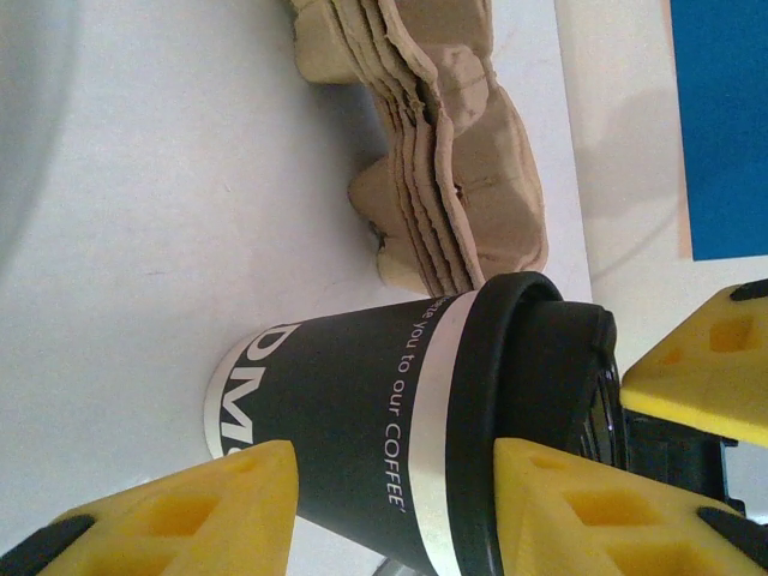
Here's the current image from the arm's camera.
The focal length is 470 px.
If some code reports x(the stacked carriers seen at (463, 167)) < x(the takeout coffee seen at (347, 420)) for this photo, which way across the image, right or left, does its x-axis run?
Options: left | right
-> left
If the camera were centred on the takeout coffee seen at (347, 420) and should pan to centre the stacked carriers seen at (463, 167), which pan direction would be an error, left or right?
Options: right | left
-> left
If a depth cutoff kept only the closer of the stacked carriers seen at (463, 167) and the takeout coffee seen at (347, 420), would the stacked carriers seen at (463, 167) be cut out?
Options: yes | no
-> yes
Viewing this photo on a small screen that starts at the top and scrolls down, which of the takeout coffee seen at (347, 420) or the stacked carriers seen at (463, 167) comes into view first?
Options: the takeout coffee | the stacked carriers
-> the stacked carriers
